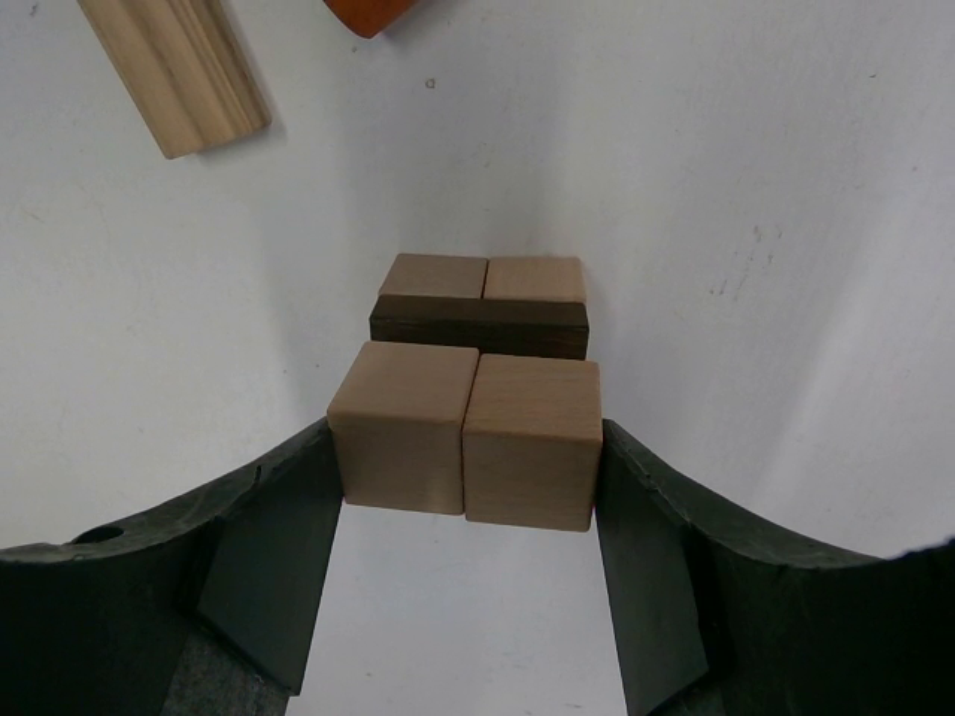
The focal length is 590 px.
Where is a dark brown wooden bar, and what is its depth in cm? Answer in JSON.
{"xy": [478, 327], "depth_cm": 15.9}
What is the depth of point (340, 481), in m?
0.14
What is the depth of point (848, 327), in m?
0.20
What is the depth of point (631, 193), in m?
0.18
